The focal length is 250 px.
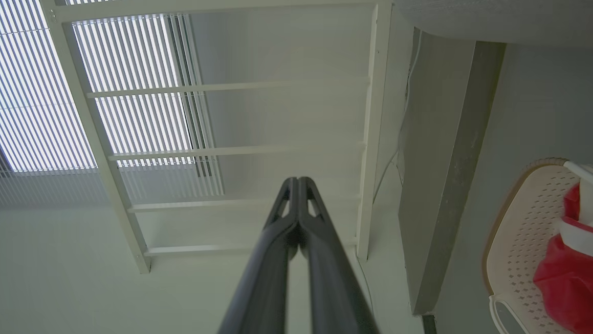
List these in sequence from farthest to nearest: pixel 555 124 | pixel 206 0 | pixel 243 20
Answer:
1. pixel 243 20
2. pixel 206 0
3. pixel 555 124

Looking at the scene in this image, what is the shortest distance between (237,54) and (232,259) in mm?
812

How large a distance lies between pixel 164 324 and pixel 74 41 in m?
1.002

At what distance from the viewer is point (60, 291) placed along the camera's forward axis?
3.205 feet

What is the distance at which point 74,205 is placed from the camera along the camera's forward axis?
113.6 cm

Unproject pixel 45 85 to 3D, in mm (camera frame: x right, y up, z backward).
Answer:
(-1040, 339, -954)

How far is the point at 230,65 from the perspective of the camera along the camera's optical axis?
3.061 feet

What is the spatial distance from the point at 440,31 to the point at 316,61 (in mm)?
655

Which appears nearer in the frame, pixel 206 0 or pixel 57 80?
pixel 206 0

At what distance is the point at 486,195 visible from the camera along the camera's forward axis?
63.5 cm

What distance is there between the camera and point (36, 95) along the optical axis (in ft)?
3.186

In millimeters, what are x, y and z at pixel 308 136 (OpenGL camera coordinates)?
(51, 127, -1052)

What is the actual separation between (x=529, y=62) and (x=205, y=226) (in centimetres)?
113.3

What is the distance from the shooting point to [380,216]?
3.419 ft

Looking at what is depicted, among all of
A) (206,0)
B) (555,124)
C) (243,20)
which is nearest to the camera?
(555,124)

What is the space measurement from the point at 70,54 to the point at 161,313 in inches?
36.90

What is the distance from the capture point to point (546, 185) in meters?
0.377

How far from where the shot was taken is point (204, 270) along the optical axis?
100.6cm

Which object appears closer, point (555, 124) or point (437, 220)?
point (555, 124)

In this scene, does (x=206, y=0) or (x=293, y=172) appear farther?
(x=293, y=172)

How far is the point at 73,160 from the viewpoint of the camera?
3.620ft

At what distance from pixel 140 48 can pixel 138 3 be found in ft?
0.845

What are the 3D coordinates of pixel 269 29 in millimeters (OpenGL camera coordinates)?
(-98, 494, -883)
